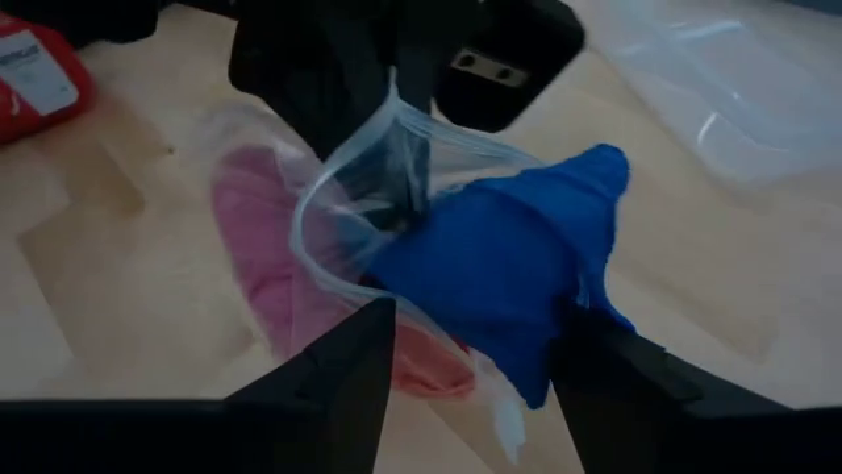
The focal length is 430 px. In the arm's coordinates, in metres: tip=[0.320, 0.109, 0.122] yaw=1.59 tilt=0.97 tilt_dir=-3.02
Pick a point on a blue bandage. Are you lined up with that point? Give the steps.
Blue bandage: at (507, 269)
Going straight down, the gripper lands at: (467, 311)
Error right in the image ~ 0.010 m
Error up in the image ~ 0.001 m
Image right, in the arm's axes = (cos(yaw), sin(yaw)) = (cos(1.59), sin(1.59)) = (-0.019, 1.000)
Image up, in the arm's axes = (-sin(yaw), cos(yaw)) = (-1.000, -0.019)
Move = error right * image right + error up * image up = 0.010 * (-0.019, 1.000) + 0.001 * (-1.000, -0.019) = (-0.001, 0.010) m
New position = tip + move = (0.320, 0.109) + (-0.001, 0.010) = (0.319, 0.119) m
Length of the move = sqrt((-0.001)**2 + 0.010**2) = 0.010 m
Lined up (within 0.02 m)? 0.010 < 0.02, so yes
